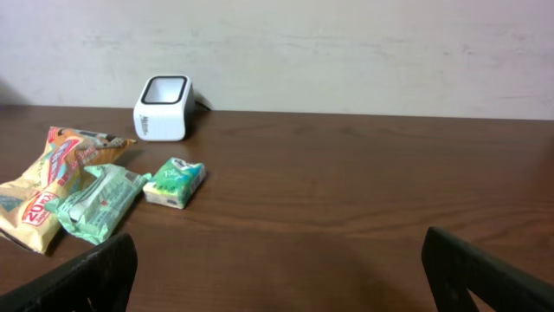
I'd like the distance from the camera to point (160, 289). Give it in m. 0.258 metres
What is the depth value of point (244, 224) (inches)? 13.0 inches
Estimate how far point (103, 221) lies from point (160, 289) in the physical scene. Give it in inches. 4.2 inches
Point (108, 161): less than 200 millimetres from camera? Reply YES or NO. NO
